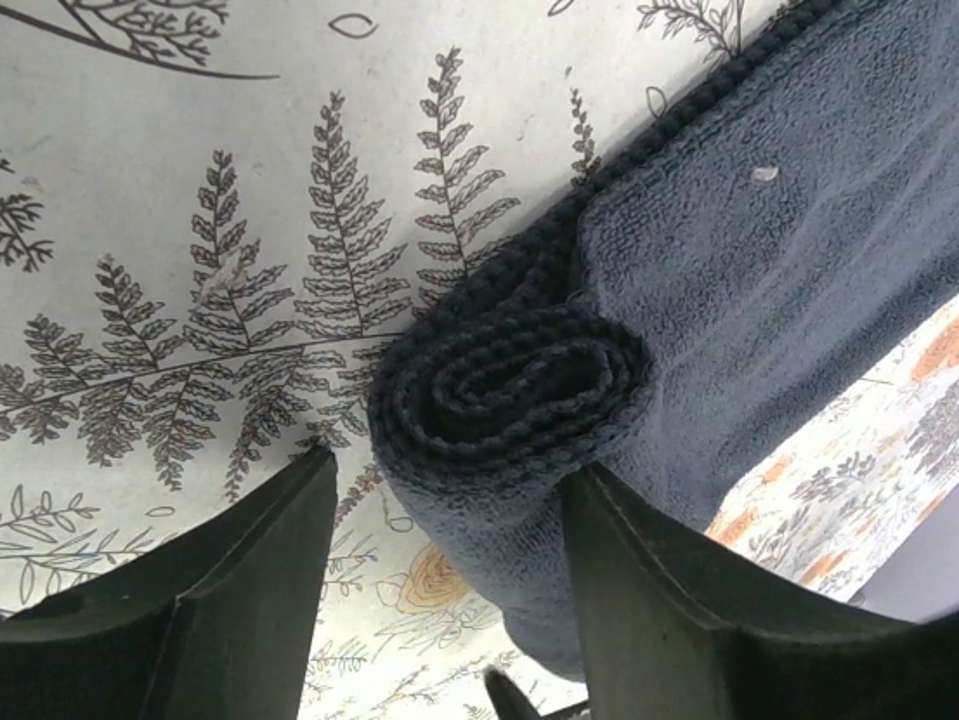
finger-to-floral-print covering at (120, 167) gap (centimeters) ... 8.2
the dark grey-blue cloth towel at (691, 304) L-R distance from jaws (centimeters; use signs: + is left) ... -5.5
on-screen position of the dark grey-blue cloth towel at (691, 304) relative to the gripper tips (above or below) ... above
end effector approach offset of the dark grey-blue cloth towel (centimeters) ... 3.6
